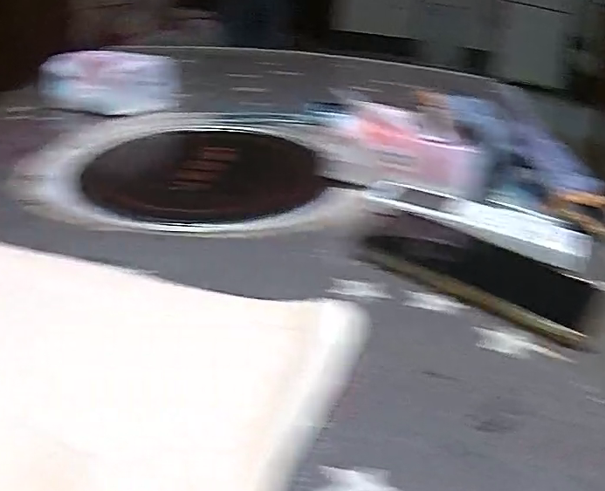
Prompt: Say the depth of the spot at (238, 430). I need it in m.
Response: The spot at (238, 430) sits about 0.261 meters away.

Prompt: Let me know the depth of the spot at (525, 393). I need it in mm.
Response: The spot at (525, 393) sits about 311 millimeters away.

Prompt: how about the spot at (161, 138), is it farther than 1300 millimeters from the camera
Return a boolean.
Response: false

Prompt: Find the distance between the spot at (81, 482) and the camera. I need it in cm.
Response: Roughly 22.8 centimeters from the viewpoint.

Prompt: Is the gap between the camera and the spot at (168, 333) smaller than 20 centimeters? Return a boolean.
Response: false

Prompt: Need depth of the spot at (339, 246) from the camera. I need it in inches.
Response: About 17.1 inches.

